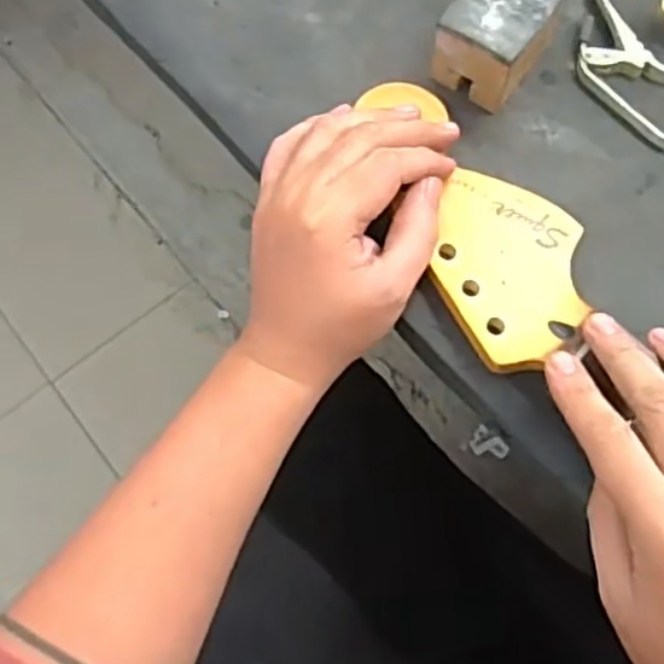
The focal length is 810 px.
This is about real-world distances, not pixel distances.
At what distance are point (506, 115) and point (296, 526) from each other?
1.013ft

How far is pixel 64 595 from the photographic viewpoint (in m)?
0.419

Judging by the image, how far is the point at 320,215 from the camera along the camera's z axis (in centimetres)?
40.7

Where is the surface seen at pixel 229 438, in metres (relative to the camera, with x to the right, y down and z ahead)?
(-0.050, 0.050, 0.433)

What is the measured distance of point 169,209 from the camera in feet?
4.251

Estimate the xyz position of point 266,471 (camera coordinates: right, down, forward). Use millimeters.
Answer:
(-33, 69, 446)

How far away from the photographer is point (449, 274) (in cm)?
43.5

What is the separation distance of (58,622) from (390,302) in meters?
0.214

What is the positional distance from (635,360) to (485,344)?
0.254 feet

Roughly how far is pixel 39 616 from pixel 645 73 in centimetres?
45.4

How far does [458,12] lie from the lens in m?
0.444

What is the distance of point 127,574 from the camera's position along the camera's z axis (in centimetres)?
41.8

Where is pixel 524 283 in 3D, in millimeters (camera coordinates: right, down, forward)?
(104, -28, 432)

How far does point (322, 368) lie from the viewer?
441 mm

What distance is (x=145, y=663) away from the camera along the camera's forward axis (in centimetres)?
42.0

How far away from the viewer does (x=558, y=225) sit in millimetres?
442
